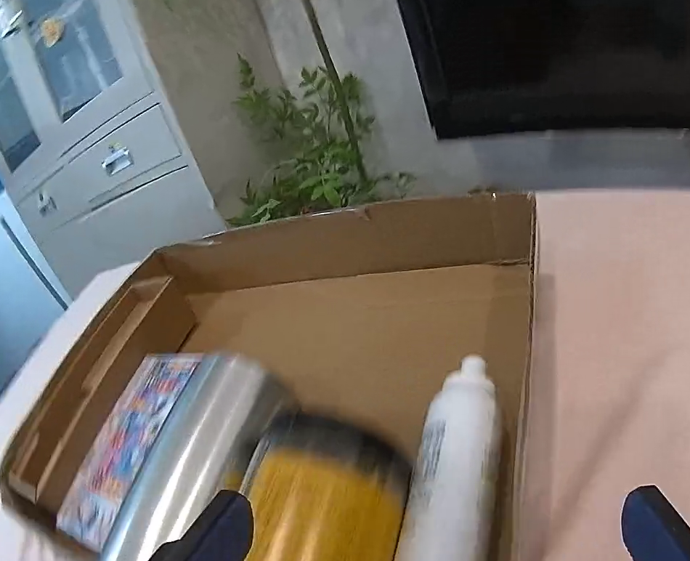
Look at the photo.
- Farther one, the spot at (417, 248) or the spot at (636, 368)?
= spot at (417, 248)
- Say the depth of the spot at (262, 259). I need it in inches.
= 18.2
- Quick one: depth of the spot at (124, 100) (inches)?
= 28.8
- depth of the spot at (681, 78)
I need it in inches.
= 18.4
